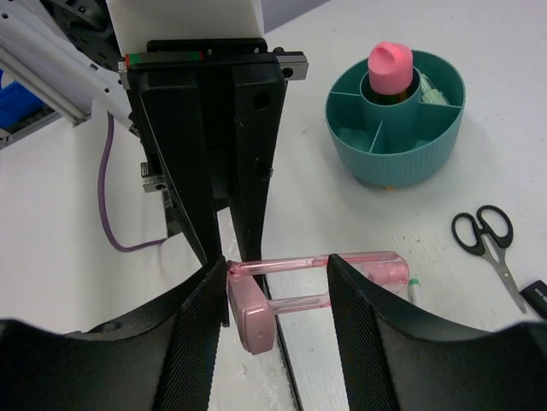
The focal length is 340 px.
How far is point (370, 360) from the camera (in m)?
0.07
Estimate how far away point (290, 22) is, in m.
0.63
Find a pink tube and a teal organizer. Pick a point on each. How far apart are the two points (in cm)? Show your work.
Pink tube: pixel (255, 322), depth ≈ 13.0 cm
Teal organizer: pixel (402, 158), depth ≈ 34.5 cm
Offset in the image plane ≈ 16.6 cm
Depth offset = 34.5 − 13.0 = 21.5 cm
Distance = √(offset in the image plane² + depth offset²) = √(16.6² + 21.5²) = 27.2 cm
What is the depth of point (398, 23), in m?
0.54
